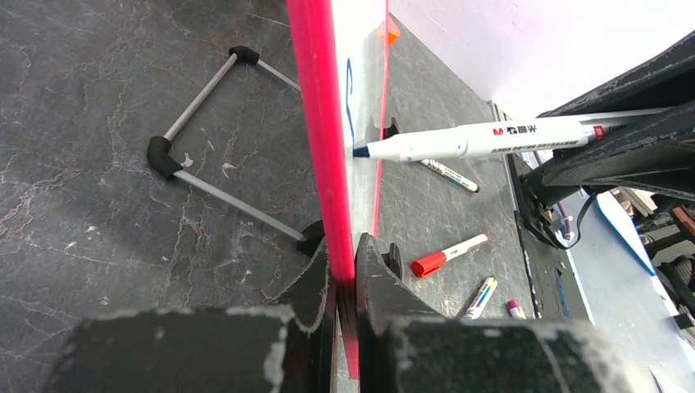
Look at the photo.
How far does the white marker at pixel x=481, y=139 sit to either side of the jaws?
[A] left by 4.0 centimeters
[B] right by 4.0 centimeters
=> [B] right by 4.0 centimeters
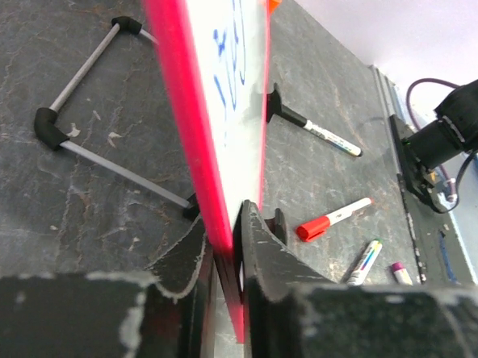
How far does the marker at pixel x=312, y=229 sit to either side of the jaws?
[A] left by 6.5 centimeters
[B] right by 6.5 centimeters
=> [B] right by 6.5 centimeters
